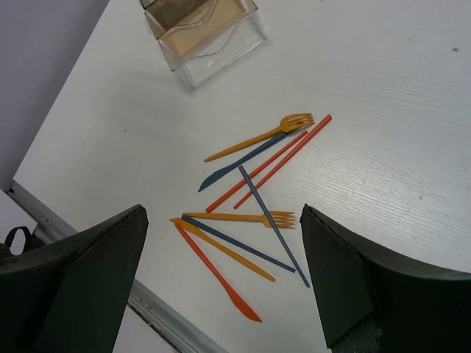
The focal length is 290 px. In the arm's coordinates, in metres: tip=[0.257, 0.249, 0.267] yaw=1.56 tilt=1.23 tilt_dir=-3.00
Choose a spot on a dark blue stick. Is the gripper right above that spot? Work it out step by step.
Dark blue stick: at (187, 218)
Going straight down, the gripper lands at: (306, 249)
Offset right in the picture ≈ -0.177 m
Offset up in the picture ≈ 0.050 m
Picture right, in the arm's axes = (cos(yaw), sin(yaw)) = (cos(1.56), sin(1.56)) = (0.011, 1.000)
Picture up, in the arm's axes = (-sin(yaw), cos(yaw)) = (-1.000, 0.011)
Move = offset right × picture right + offset up × picture up = -0.177 × (0.011, 1.000) + 0.050 × (-1.000, 0.011) = (-0.052, -0.176) m
New position = tip + move = (0.257, 0.249) + (-0.052, -0.176) = (0.205, 0.073) m
Distance to move = √((-0.052)² + (-0.176)²) = 0.184 m
Lined up (within 0.02 m)? 0.184 ≥ 0.02, so no
